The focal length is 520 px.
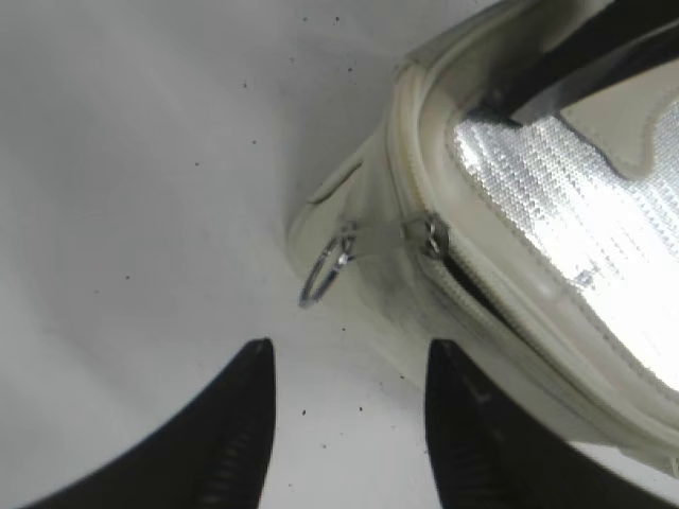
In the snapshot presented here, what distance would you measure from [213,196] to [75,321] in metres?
0.084

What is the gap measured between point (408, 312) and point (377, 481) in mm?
132

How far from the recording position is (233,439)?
0.273ft

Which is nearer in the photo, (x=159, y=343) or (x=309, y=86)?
(x=159, y=343)

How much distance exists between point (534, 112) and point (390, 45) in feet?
0.598

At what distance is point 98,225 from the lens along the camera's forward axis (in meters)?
0.244

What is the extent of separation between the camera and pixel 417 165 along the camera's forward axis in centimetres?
13.4

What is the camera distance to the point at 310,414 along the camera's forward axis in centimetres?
25.8

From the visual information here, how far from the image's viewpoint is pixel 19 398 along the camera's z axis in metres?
0.222

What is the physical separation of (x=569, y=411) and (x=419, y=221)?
0.070 metres

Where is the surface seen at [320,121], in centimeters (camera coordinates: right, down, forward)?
(-1.0, -6.4, 28.8)

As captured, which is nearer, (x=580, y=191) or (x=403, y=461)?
(x=580, y=191)

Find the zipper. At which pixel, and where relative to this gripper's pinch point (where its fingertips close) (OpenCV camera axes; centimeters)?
(467, 284), offset (3.0, -2.3, 1.6)

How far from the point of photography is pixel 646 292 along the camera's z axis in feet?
0.507

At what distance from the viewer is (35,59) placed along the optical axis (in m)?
0.249

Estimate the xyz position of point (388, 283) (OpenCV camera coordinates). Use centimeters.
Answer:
(1.6, 1.5, 16.9)

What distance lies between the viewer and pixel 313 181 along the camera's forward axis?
28.0 centimetres

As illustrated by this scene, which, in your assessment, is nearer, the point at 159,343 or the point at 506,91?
the point at 506,91
